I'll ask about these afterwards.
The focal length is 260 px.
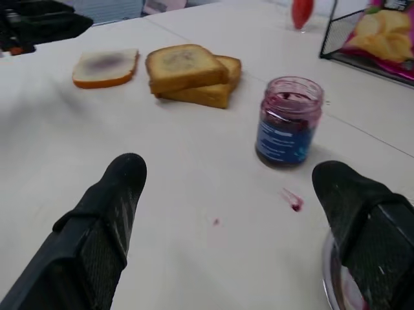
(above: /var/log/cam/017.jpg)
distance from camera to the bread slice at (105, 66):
17.1 in
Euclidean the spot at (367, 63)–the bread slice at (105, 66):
17.9 in
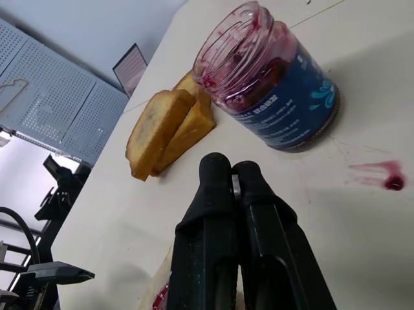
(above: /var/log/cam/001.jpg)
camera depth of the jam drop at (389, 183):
4.7 in
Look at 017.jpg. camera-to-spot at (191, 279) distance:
7.3 in
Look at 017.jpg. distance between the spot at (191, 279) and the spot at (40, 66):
18.8 in
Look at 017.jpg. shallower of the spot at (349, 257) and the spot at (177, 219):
the spot at (349, 257)
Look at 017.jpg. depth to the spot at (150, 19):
26.2 in
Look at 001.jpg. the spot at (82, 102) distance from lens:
54.0 in
